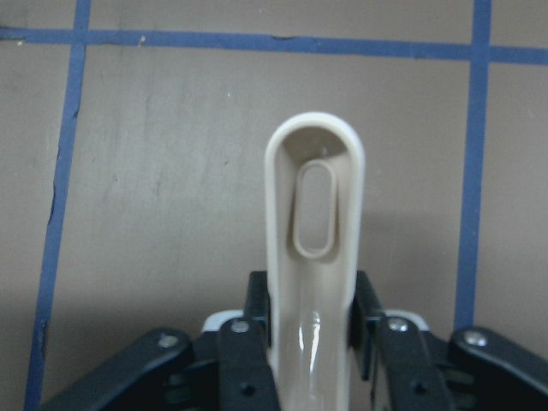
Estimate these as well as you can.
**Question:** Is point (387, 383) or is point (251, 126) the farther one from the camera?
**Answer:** Point (251, 126).

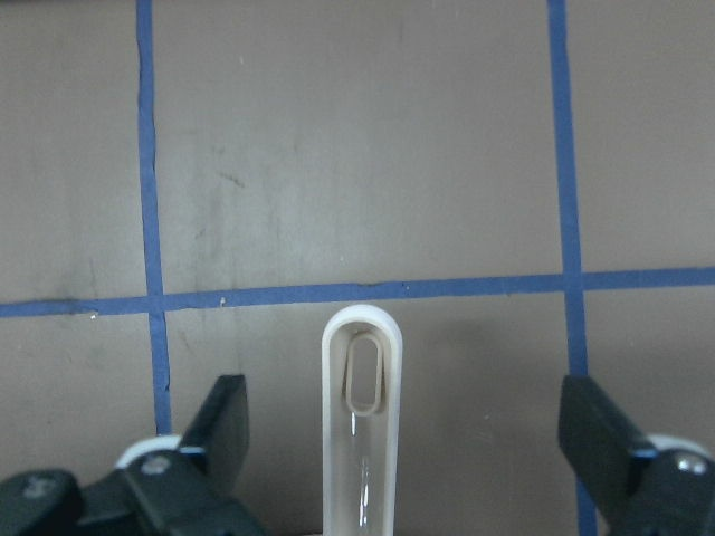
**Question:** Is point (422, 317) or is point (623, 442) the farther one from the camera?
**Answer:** Point (422, 317).

